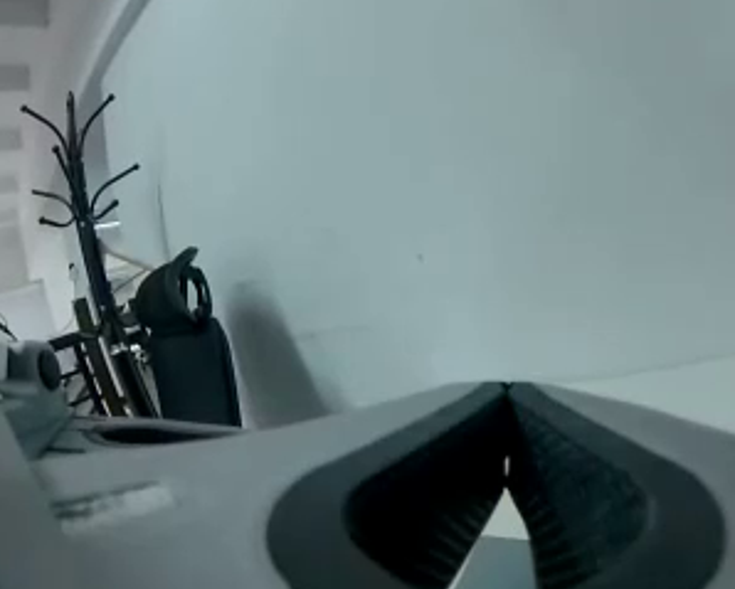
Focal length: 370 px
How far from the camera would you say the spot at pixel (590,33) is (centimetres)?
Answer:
Roughly 35.9 centimeters.
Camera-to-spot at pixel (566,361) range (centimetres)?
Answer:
Roughly 54.8 centimeters.
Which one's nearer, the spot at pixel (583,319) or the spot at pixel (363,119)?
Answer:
The spot at pixel (583,319).
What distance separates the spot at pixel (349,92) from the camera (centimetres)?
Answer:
Roughly 66.5 centimeters.
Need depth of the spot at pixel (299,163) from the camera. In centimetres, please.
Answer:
Roughly 80.5 centimeters.
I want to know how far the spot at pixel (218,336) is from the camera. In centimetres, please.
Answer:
Roughly 80.2 centimeters.
